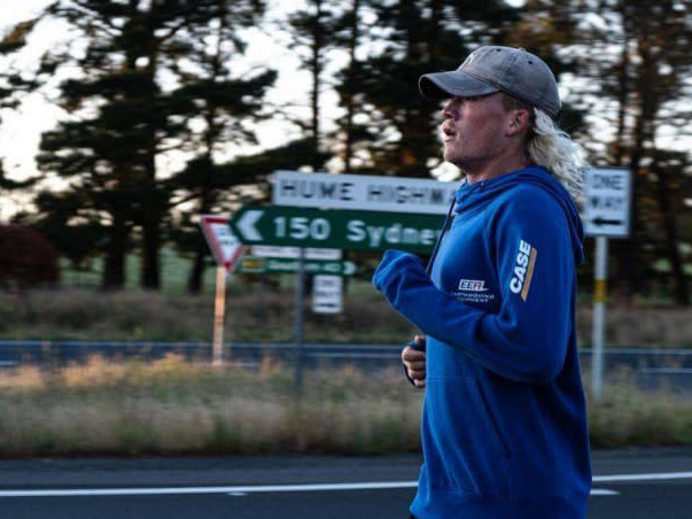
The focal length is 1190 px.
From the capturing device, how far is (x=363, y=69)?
2980 cm

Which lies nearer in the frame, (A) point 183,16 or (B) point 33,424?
(B) point 33,424

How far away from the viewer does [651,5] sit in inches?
1022

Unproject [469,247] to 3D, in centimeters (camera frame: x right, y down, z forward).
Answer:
(24, -2, 233)

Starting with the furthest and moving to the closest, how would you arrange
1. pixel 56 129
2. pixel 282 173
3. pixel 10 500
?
pixel 56 129
pixel 282 173
pixel 10 500

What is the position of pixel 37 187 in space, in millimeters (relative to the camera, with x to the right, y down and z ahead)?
(-7472, -1737, 28662)

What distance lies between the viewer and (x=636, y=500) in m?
7.43

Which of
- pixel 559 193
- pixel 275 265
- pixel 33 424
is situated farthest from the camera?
pixel 275 265

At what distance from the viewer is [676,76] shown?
2606 centimetres

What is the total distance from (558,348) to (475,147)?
0.48 metres

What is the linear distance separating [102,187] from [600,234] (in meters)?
20.0

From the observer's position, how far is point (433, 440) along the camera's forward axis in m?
2.49

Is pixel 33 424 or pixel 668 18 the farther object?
pixel 668 18

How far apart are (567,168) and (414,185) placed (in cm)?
785

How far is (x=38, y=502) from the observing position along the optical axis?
22.2ft

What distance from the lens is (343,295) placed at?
27327mm

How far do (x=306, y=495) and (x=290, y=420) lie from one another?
6.02 feet

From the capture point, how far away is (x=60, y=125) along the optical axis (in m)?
28.0

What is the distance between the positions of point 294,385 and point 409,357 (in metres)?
8.06

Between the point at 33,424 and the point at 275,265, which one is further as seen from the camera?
the point at 275,265

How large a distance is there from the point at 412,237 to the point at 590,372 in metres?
4.24

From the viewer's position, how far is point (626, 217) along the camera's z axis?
36.2 feet

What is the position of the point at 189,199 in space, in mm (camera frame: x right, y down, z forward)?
(-3950, -1525, 30099)
